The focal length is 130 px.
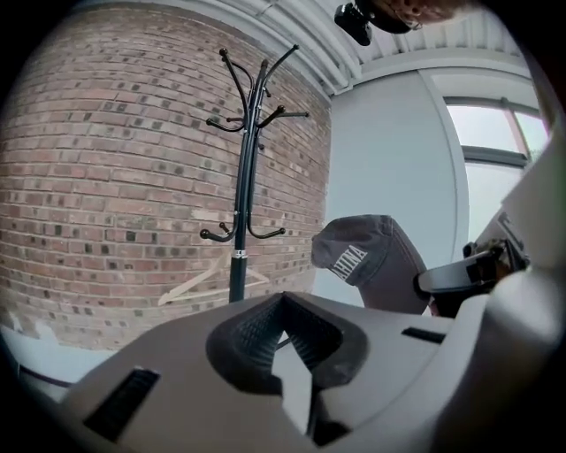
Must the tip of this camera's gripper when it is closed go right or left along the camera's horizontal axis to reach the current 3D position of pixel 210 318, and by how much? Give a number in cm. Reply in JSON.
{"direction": "left", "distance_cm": 5.1}

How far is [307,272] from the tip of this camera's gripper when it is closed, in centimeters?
113.6

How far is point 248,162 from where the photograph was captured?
0.372 m

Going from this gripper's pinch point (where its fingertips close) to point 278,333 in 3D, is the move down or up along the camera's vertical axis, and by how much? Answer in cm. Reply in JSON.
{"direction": "down", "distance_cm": 3.5}

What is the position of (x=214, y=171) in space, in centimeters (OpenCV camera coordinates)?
(-32.8, -26.4, 57.5)

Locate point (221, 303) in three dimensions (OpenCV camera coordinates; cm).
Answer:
(-34.4, 43.8, 65.0)

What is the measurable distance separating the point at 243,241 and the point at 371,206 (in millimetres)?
1035

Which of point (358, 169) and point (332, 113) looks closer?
point (358, 169)

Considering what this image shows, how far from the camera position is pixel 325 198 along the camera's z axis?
125.0 cm

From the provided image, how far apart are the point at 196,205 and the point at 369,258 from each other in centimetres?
64.8

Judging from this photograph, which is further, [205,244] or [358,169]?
[358,169]

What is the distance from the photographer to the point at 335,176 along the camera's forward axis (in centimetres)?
120.7

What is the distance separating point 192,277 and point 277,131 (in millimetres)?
1003

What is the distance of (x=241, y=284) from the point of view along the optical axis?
1.302 feet

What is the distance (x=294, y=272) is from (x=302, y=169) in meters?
0.818

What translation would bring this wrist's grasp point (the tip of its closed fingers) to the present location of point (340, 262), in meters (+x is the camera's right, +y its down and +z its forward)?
(0.070, -0.004, 0.061)

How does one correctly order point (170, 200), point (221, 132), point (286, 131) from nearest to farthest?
point (170, 200) → point (221, 132) → point (286, 131)

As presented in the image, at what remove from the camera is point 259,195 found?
76.4 cm

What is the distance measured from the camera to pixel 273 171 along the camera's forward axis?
0.813 meters

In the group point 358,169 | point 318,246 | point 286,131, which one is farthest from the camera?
point 358,169

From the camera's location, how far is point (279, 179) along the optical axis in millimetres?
853

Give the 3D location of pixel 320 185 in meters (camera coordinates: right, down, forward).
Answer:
(0.348, -0.375, 1.175)

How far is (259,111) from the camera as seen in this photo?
1.174ft

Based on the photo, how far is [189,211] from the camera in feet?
1.714

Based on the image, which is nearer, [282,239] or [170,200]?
[170,200]

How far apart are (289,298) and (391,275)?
13.2cm

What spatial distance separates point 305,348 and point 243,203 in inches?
14.38
